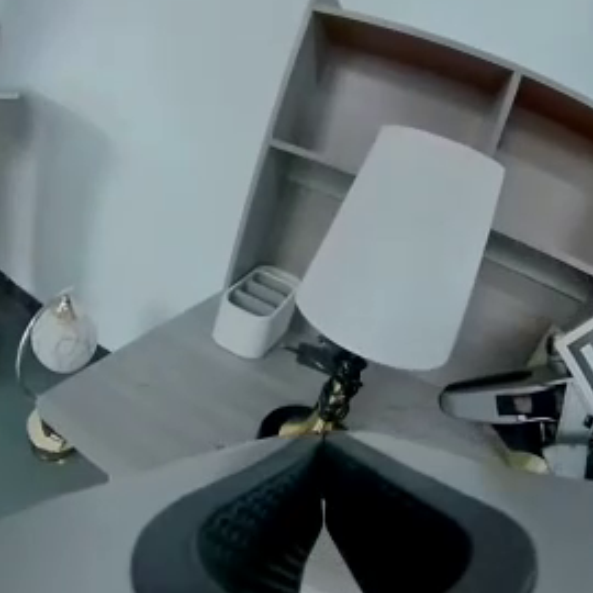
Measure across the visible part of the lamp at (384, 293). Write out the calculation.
Real span ≈ 13.5 cm
Endpoints: (308, 268), (463, 319)
Span in pixels = sqrt((463 - 308)^2 + (319 - 268)^2) = 163 px
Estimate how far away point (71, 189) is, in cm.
78.0
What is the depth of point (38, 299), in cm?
94.7
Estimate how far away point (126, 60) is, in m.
0.640
